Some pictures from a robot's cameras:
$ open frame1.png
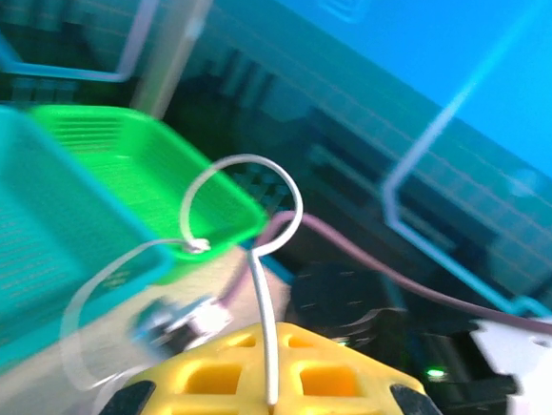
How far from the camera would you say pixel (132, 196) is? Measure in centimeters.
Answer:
67 cm.
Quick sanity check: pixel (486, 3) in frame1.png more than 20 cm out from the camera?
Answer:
Yes.
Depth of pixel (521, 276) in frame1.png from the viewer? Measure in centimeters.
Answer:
Estimated at 60 cm.
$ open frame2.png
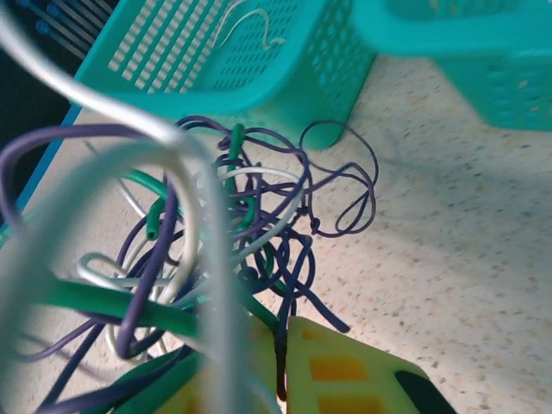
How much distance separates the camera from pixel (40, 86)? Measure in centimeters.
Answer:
Around 60 cm.
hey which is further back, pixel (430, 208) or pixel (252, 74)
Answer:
That's pixel (252, 74).
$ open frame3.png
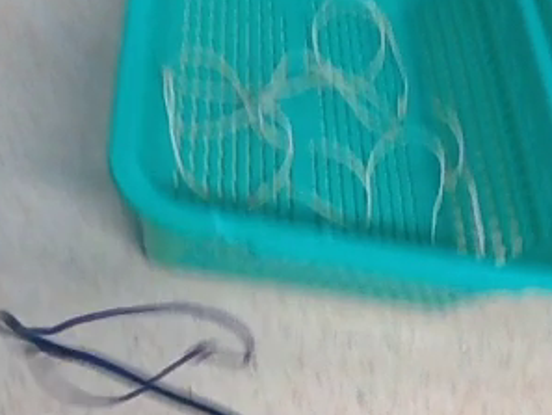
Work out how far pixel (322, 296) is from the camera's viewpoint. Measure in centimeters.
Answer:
I'd say 43 cm.
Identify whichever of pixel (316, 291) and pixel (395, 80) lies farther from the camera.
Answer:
Pixel (395, 80), it's more distant.
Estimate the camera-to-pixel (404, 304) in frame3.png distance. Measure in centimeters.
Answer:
Depth: 44 cm.
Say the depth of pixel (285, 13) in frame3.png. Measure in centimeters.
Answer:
55 cm from the camera.
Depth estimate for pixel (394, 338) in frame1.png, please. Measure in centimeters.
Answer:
It's 21 cm away.
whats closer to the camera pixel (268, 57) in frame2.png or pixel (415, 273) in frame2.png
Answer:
I'd say pixel (415, 273) in frame2.png.
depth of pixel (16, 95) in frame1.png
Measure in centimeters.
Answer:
55 cm.
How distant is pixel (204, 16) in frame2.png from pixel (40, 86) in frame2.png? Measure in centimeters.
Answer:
Somewhere around 42 cm.
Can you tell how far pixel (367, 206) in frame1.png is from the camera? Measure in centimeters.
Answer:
It's 67 cm away.
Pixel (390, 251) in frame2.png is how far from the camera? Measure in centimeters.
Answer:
Somewhere near 20 cm.
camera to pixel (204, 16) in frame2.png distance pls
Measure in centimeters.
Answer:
Depth: 36 cm.
